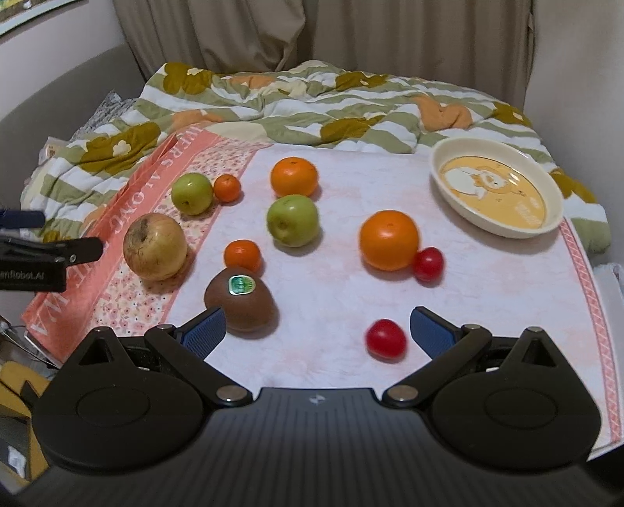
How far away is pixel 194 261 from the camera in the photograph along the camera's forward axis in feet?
1.004

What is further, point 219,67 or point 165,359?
point 219,67

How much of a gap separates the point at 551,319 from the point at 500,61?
4.833 feet

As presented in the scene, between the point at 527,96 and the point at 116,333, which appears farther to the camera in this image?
the point at 527,96

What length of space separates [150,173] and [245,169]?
0.173 m

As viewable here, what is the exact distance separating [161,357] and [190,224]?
30.4 centimetres

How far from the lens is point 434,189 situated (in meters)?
0.356

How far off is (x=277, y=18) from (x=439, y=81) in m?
0.816

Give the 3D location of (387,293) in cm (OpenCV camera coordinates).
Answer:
(6.7, 5.0, 26.4)

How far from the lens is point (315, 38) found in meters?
1.194

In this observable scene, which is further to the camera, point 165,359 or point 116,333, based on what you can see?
point 116,333

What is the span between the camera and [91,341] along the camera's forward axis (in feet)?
0.222

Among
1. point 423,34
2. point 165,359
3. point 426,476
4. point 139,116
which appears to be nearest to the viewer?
point 426,476

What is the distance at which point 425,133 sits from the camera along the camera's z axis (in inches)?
32.25

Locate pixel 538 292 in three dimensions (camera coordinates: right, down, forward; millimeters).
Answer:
(239, 56, 242)

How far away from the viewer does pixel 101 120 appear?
100.4 cm

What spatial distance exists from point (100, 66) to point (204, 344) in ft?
5.564

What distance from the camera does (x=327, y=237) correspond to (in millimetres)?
316

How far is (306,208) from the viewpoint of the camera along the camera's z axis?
0.933 ft

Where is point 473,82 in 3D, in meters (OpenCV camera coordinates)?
(0.833, -0.833, 1.207)

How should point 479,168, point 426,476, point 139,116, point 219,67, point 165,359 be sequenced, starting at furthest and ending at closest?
point 219,67
point 139,116
point 479,168
point 165,359
point 426,476

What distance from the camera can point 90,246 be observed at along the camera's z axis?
170 millimetres

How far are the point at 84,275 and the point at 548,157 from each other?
3.786 ft
